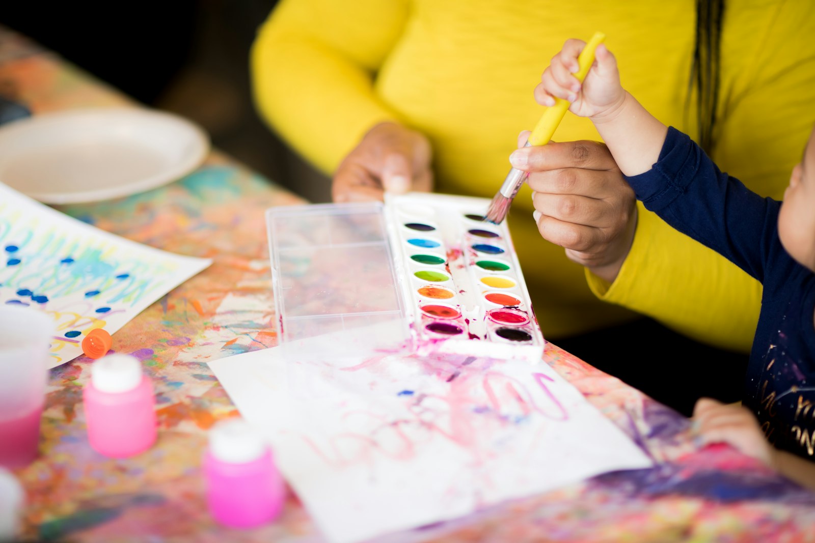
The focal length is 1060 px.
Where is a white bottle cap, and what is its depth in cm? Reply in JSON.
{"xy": [236, 442], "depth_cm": 57.4}
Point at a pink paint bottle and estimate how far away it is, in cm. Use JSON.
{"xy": [241, 476], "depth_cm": 57.6}
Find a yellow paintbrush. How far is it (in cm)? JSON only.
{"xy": [541, 136], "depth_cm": 74.7}
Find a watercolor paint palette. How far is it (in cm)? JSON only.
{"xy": [403, 276], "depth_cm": 75.8}
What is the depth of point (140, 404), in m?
0.622
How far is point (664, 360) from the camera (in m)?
1.002
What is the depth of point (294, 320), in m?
0.741
